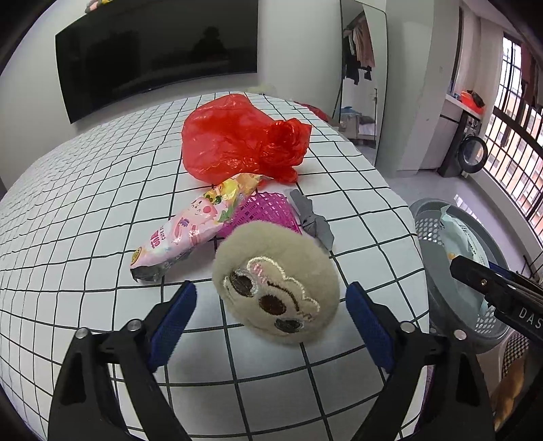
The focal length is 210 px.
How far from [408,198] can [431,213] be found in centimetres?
138.4

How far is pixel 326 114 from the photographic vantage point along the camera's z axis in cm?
143.2

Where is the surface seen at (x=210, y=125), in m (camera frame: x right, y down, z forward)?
(-0.058, -0.097, 0.175)

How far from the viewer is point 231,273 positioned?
3.83 inches

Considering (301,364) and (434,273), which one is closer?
(301,364)

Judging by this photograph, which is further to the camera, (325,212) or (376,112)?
(376,112)

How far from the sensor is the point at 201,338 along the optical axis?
4.68 inches

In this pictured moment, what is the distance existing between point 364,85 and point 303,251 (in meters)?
1.630

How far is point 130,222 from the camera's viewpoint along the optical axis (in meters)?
0.185

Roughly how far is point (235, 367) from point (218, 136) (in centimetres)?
19.6

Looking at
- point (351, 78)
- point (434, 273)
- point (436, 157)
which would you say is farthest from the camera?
point (436, 157)

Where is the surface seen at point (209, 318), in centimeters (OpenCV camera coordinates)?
(-4.3, 6.3, 12.9)

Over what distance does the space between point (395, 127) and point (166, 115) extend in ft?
5.302

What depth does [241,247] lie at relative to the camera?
94 millimetres

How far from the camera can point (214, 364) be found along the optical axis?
0.108 metres

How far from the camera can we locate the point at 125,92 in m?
0.870

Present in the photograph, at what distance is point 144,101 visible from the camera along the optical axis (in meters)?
1.012
